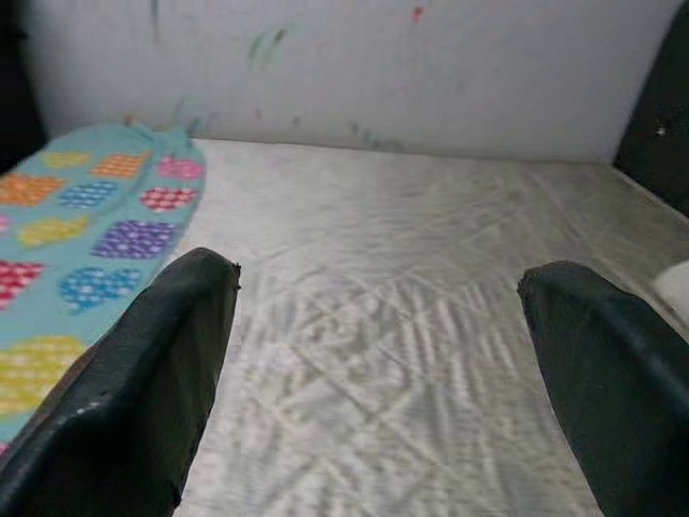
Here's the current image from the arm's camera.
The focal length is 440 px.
Operator: Of the two, point (x=379, y=149) and point (x=363, y=299), which is closest to the camera?
Robot: Point (x=363, y=299)
Operator: What is the distance between the camera and point (x=53, y=179)? Answer in cm. No need to be exact.
Robot: ~101 centimeters
Operator: Point (x=423, y=200) is how far from the camera? Answer in cm. No need to be exact.
Robot: ~107 centimeters
Operator: Give me the range from the camera to point (x=512, y=209). Answer in cm. No need to be exact.
Robot: ~107 centimeters
Operator: Give the depth of point (x=208, y=157) relative to the camera. Answer in cm. No need to be exact.
Robot: ~120 centimeters
Operator: Is point (x=155, y=199) nearer than 50 centimeters to the camera or not?
Robot: No
